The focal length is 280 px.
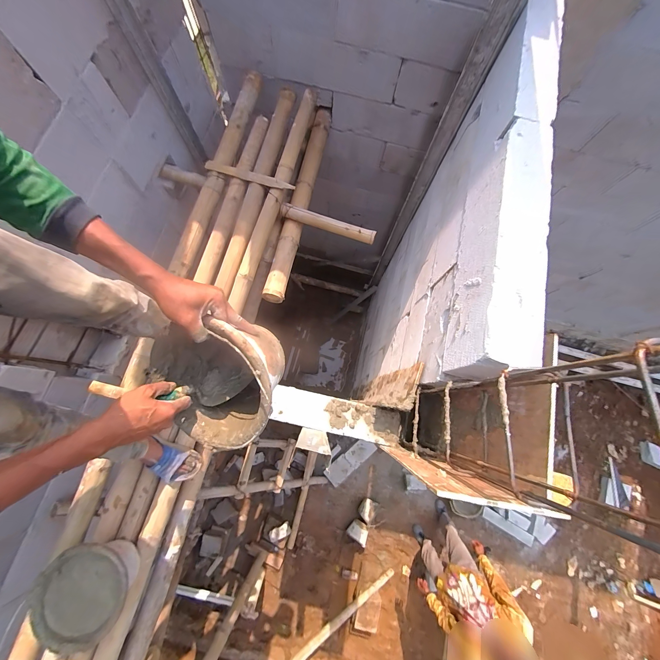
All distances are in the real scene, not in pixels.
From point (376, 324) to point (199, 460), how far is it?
6.391 feet

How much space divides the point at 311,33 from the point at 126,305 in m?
1.392

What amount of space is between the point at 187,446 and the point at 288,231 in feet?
3.281

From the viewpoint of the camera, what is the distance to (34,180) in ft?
1.109

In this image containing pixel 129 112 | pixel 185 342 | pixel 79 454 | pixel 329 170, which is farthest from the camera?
pixel 329 170

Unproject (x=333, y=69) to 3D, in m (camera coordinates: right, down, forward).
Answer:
(0.015, -1.216, 1.316)

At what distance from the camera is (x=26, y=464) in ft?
1.162

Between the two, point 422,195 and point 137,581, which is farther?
point 422,195

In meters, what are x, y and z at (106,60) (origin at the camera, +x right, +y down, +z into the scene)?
(-0.747, -0.900, 0.938)

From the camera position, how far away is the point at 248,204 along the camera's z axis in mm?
1253

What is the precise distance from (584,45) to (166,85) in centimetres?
159.9

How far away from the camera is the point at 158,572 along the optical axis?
1049 mm

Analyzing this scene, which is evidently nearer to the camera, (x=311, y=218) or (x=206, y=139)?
(x=311, y=218)

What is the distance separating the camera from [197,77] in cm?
137.6

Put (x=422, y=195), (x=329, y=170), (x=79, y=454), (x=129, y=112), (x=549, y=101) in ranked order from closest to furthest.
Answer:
1. (x=79, y=454)
2. (x=549, y=101)
3. (x=129, y=112)
4. (x=422, y=195)
5. (x=329, y=170)

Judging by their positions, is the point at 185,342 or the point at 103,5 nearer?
the point at 185,342

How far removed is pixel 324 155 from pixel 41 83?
1391 millimetres

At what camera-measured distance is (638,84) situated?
1.069m

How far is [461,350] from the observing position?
0.626 meters

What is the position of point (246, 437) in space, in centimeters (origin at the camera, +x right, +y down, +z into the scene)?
(-14.6, 18.8, 49.1)

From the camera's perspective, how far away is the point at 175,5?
3.766ft

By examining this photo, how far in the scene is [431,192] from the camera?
140.4cm

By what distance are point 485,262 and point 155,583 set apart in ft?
4.948
